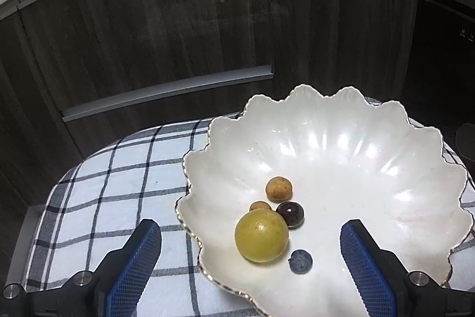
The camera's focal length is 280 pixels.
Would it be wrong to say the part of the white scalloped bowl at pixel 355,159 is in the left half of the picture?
yes

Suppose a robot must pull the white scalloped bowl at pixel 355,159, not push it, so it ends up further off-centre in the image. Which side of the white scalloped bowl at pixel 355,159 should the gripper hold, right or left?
right

